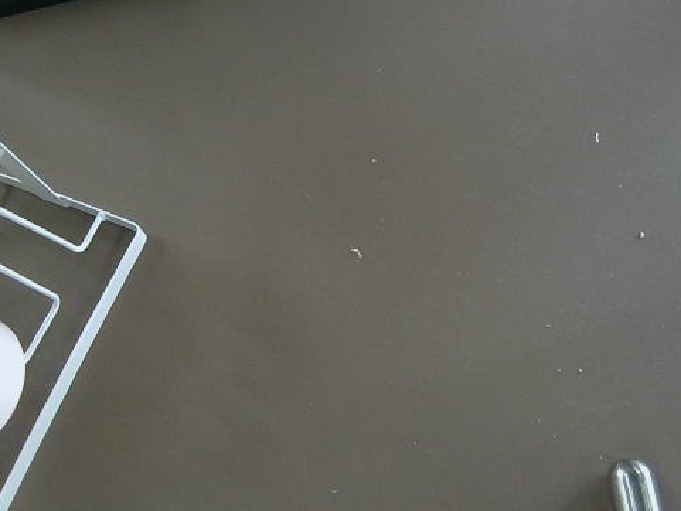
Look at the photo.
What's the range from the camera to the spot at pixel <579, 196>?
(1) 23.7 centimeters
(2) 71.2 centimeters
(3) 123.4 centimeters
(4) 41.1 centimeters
(4)
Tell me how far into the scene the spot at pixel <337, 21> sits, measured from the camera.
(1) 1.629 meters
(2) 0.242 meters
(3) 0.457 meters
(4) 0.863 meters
(3)
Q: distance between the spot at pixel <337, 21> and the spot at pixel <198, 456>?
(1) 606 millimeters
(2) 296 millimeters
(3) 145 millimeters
(2)
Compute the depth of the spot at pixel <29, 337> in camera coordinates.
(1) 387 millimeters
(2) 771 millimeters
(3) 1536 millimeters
(1)
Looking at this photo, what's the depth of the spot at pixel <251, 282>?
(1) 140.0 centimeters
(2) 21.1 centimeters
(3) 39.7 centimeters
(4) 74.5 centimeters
(3)
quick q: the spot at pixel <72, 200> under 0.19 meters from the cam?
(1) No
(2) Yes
(1)
